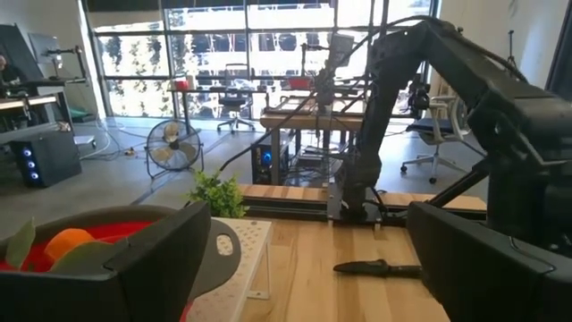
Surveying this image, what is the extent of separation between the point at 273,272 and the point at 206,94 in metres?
4.428

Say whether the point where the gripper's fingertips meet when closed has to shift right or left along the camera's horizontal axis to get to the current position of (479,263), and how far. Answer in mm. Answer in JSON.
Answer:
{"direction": "right", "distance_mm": 39}

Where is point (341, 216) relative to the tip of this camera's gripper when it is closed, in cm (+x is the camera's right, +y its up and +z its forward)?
(11.6, -10.5, 56.6)

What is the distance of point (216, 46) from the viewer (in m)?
4.443

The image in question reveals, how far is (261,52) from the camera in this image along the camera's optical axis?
436.1 cm

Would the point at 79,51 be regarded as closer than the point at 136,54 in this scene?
Yes

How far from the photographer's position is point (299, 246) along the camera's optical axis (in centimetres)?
60.0

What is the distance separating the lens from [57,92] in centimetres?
330.4

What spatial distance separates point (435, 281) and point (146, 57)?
17.763 feet

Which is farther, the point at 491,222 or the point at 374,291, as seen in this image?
the point at 374,291

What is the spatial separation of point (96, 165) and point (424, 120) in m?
3.729

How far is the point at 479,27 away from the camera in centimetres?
368.4

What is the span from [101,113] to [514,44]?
20.142ft

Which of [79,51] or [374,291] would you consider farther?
[79,51]

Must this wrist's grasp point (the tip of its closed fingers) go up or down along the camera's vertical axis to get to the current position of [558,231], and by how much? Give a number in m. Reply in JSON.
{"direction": "down", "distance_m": 0.040}

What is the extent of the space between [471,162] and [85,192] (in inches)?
159.31

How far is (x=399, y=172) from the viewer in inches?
120.36

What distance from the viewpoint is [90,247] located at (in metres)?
0.205

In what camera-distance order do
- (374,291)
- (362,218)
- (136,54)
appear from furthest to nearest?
(136,54)
(362,218)
(374,291)

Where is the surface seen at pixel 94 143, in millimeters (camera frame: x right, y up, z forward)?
(-2549, 266, 3776)

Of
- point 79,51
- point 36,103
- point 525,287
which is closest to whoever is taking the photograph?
point 525,287

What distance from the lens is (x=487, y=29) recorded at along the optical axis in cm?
367.1

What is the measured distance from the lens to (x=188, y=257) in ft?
0.283

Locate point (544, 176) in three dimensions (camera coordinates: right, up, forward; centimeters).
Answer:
(22.4, -1.1, 25.0)

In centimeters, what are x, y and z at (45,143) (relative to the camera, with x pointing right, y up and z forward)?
(-239.6, 19.9, 282.2)

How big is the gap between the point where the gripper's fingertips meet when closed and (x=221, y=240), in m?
0.174

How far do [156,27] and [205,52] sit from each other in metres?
0.863
